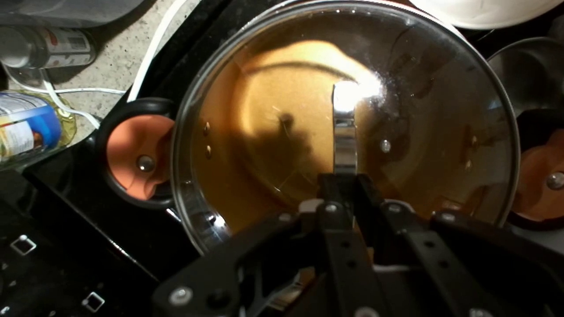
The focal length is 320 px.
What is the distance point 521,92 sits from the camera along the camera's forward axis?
33.3cm

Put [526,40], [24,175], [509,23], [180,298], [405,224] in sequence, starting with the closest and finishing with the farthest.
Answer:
1. [180,298]
2. [405,224]
3. [509,23]
4. [526,40]
5. [24,175]

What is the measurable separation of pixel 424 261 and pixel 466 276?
0.01 meters

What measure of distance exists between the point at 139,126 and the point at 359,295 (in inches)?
7.61

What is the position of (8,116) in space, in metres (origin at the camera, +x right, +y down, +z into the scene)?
(-0.324, -0.050, 0.381)

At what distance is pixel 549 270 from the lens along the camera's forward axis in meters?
0.09

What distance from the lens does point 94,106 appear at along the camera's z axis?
460 mm

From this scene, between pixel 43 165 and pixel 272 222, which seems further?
pixel 43 165

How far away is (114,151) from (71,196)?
181mm

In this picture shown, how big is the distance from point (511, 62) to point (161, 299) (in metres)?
0.38

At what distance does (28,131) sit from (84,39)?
0.13 meters

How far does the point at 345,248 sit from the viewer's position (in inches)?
3.74

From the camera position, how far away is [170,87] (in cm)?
38.2

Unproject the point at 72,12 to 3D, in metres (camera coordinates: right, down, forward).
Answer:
(-0.216, -0.150, 0.331)

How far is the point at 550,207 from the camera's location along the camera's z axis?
0.21 meters

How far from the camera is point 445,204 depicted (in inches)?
8.77

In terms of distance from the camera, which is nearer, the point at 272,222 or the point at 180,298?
the point at 180,298

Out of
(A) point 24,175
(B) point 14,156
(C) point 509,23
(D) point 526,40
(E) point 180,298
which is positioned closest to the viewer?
(E) point 180,298

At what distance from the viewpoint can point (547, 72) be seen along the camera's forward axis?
0.32 metres

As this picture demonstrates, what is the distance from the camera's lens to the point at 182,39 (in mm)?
362

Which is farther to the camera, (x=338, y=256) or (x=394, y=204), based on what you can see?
(x=394, y=204)

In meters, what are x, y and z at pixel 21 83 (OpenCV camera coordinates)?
(-0.367, -0.106, 0.453)

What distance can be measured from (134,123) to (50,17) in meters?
0.20
